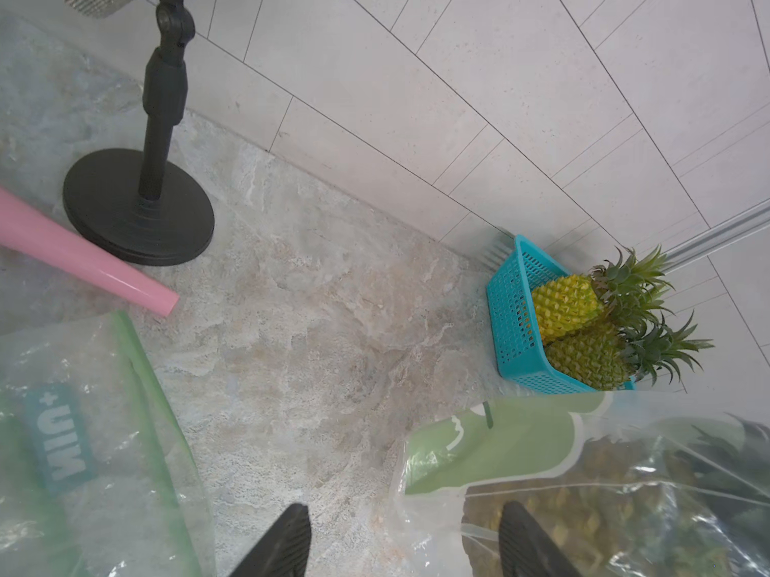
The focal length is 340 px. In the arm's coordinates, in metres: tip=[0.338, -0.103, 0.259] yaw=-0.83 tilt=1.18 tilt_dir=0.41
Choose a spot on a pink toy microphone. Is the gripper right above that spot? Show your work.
Pink toy microphone: pixel (55, 239)
Where the gripper would land: (202, 547)
Gap right in the image ≈ -0.160 m
Gap up in the image ≈ 0.175 m
Image right, in the arm's axes = (cos(yaw), sin(yaw)) = (cos(-0.83), sin(-0.83)) = (0.675, -0.738)
Image up, in the arm's axes = (-sin(yaw), cos(yaw)) = (0.738, 0.675)
Move = gap right · image right + gap up · image up = -0.160 · (0.675, -0.738) + 0.175 · (0.738, 0.675) = (0.021, 0.236) m
New position = tip + move = (0.338, -0.103) + (0.021, 0.236) = (0.359, 0.133) m
Length of the move = √(0.021² + 0.236²) = 0.237 m
Lined up (within 0.02 m)? 0.237 ≥ 0.02, so no
